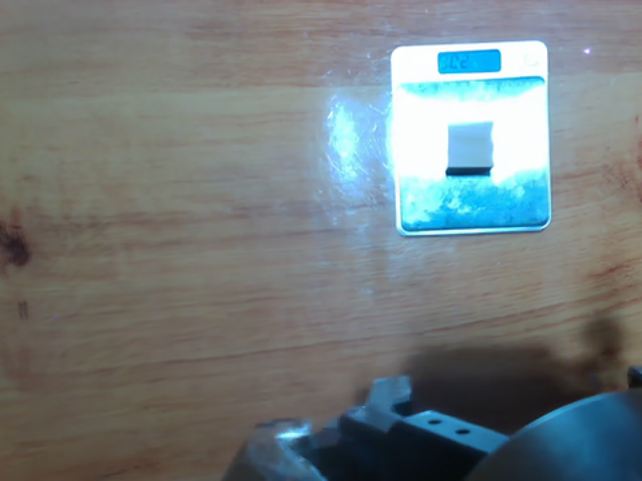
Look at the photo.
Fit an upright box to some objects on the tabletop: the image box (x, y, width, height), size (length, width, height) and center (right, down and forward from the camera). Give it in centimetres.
1. digital scale: [389, 41, 162, 194], [12.8, 10.7, 4.1], [9.9, -6.9, 39.3] cm

